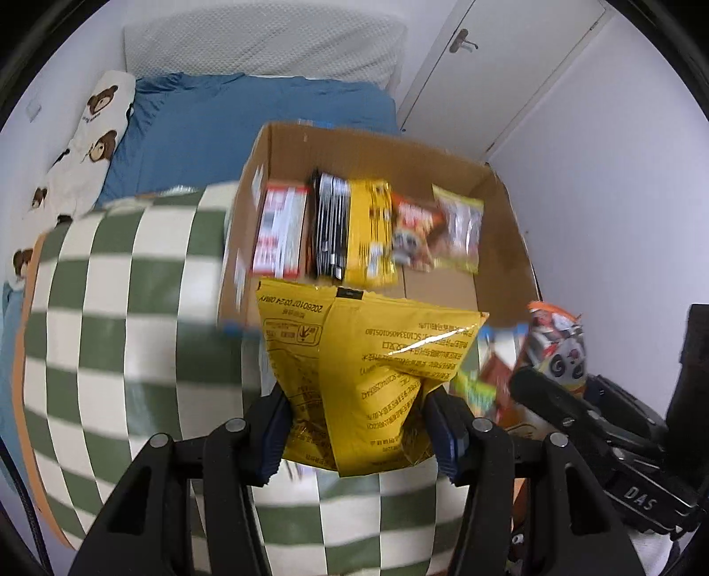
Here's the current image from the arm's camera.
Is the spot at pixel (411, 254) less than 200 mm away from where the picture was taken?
no
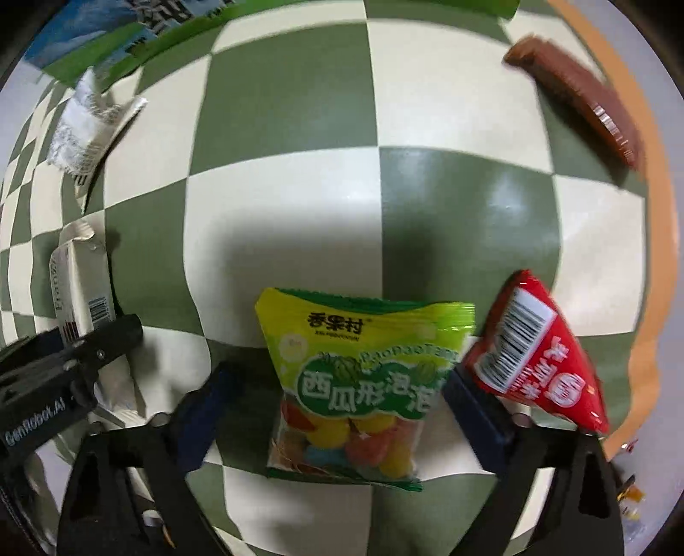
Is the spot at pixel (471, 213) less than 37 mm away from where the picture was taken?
no
